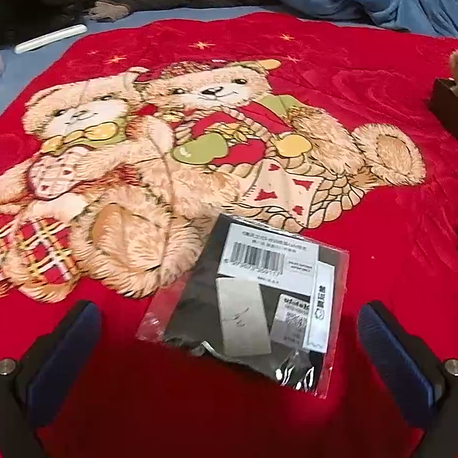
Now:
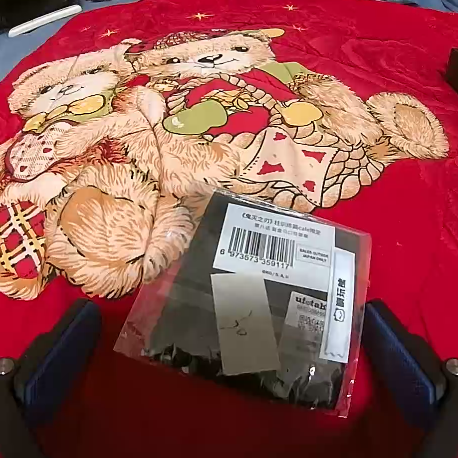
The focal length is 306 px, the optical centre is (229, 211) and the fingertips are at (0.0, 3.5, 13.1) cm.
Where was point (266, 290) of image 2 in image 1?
[261, 292]
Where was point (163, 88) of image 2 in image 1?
[171, 118]
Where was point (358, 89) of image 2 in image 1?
[345, 121]
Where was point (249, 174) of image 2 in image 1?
[248, 200]
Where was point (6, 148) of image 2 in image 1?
[26, 168]
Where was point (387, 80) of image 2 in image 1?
[372, 111]
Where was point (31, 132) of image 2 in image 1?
[49, 154]
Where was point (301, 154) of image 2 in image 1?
[292, 183]
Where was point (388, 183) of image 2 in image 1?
[366, 208]
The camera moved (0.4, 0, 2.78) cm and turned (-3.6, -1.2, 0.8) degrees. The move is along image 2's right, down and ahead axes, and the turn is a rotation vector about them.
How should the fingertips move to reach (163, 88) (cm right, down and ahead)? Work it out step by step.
Match in image 1: (171, 118)
Lens distortion: too large to triangulate
Estimated depth ≈ 20.8 cm
Right of the camera ≈ -4.8 cm
Down from the camera ≈ -9.1 cm
Offset = (right, down, depth) - fingertips = (-4.8, -9.1, 20.8) - (0.0, 3.5, 13.1) = (-4.8, -12.6, 7.7) cm
Is that point where the fingertips would close? no
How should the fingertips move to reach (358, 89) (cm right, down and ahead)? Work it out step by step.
Match in image 1: (345, 121)
Lens distortion: too large to triangulate
Estimated depth ≈ 21.4 cm
Right of the camera ≈ 10.3 cm
Down from the camera ≈ -9.8 cm
Offset = (right, down, depth) - fingertips = (10.3, -9.8, 21.4) - (0.0, 3.5, 13.1) = (10.3, -13.3, 8.3) cm
Is that point where the fingertips would close? no
